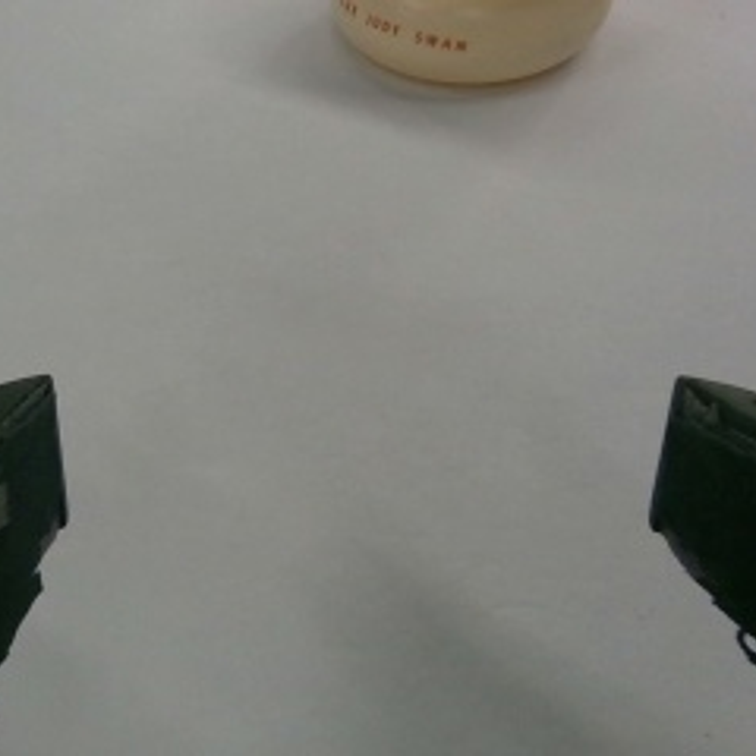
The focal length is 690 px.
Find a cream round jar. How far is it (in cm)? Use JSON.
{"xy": [442, 39], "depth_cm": 22.6}
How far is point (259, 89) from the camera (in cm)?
25.0
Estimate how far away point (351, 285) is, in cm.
19.1
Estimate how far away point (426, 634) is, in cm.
13.4
